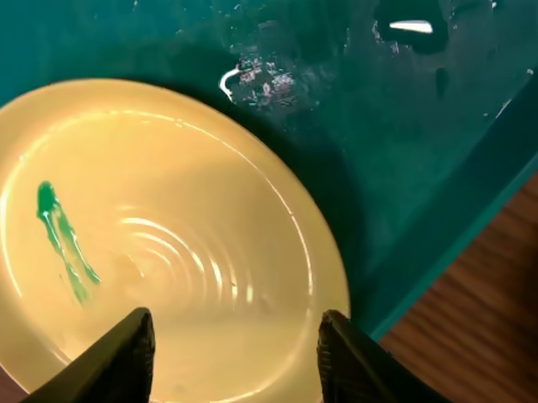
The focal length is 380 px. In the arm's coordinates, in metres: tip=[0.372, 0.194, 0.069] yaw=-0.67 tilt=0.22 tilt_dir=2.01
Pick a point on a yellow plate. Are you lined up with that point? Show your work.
Yellow plate: at (156, 216)
Where the gripper would land: (268, 220)
Offset right in the image: about -0.051 m
Offset up in the image: about -0.002 m
Image right, in the arm's axes = (cos(yaw), sin(yaw)) = (cos(-0.67), sin(-0.67)) = (0.784, -0.621)
Image up, in the arm's axes = (-sin(yaw), cos(yaw)) = (0.621, 0.784)
Move = offset right * image right + offset up * image up = -0.051 * (0.784, -0.621) + (-0.002) * (0.621, 0.784) = (-0.041, 0.030) m
Goal = tip + move = (0.372, 0.194) + (-0.041, 0.030) = (0.331, 0.224) m
Distance to move = sqrt((-0.041)^2 + 0.030^2) = 0.051 m
Lined up (within 0.02 m)? 0.051 >= 0.02, so no
